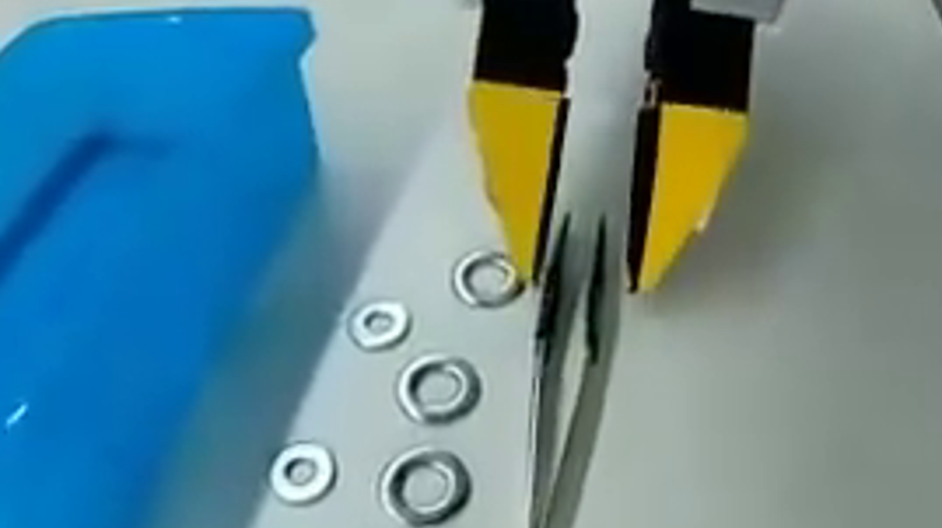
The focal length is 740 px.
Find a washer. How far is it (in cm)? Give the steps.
Location: (446, 473)
Endpoints: (379, 487), (471, 487)
Size in the image = 471 - 379 = 92 px
Actual size ≈ 2.0 cm
Depth = focal length × actual size / size in the image = 740 × 2.0 / 92 = 16.1 cm
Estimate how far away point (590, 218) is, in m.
0.214
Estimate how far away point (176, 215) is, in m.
0.153
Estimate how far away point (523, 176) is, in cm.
16.9
